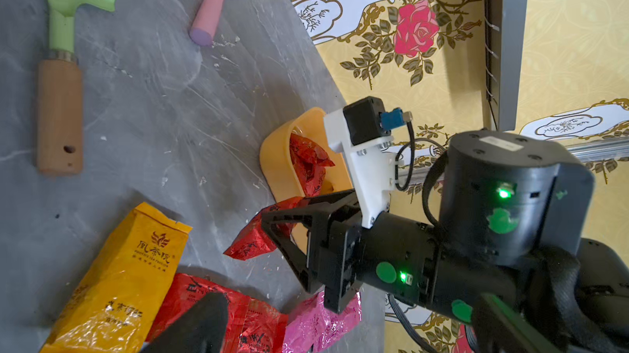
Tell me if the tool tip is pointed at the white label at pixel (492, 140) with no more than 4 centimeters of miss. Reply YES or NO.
NO
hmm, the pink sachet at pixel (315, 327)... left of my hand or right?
left
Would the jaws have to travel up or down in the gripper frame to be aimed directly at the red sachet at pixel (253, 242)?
down
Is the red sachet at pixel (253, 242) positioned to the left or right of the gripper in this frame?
left
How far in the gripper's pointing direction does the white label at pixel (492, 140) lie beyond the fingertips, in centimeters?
about 8.3 centimeters
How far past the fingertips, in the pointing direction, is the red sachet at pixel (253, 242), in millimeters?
about 137 millimeters
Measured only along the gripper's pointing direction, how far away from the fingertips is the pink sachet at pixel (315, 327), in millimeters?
about 183 millimeters
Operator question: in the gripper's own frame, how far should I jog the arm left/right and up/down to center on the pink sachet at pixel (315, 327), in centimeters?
4.3 centimeters to the left, then 30.0 centimeters down
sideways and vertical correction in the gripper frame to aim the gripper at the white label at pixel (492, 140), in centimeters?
8.9 centimeters to the right, then 2.7 centimeters up
